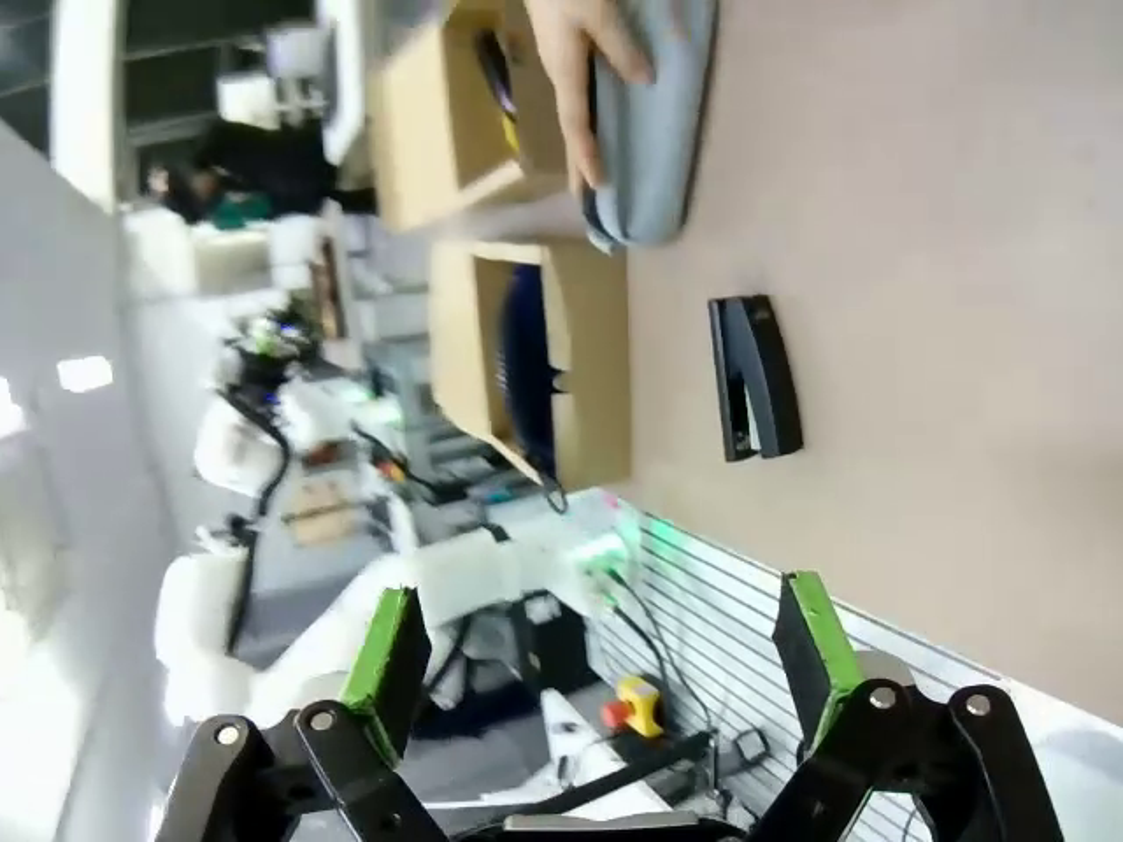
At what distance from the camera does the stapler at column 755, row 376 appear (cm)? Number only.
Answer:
42.1
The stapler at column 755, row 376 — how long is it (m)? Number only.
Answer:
0.114
